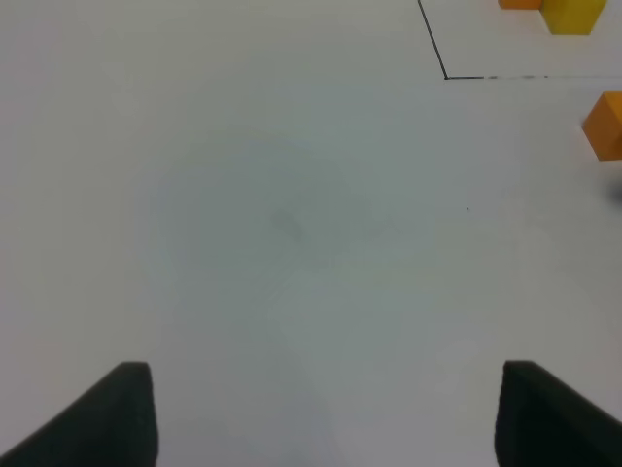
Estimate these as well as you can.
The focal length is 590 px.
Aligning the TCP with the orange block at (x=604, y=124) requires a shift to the right.
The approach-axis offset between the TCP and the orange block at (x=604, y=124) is 0.36 m.
